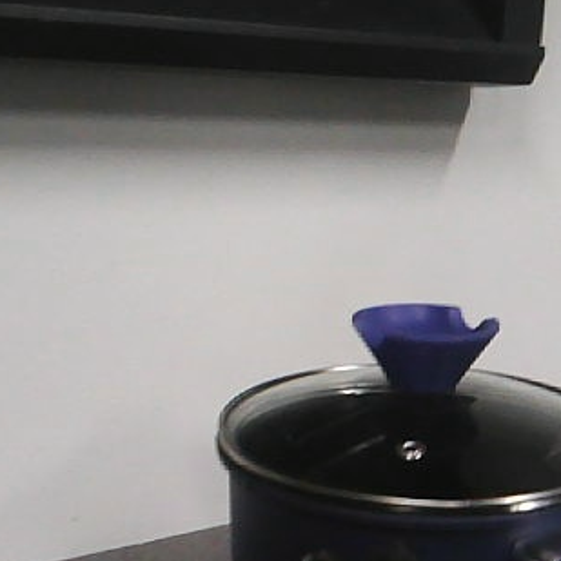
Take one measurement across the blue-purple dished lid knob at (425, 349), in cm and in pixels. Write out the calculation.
Real size ≈ 3.6 cm
Edges: (425, 305), (425, 393)
Size in the image = 393 - 305 = 88 px
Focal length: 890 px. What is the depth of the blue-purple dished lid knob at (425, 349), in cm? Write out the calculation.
Depth = focal length × real size / size in the image = 890 × 3.6 / 88 = 36.4 cm
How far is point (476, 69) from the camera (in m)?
0.574
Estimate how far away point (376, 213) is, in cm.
63.4
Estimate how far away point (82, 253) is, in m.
0.535
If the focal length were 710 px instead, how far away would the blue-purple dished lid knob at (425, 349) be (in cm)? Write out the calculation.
Depth = focal length × real size / size in the image = 710 × 3.6 / 88 = 29.0 cm
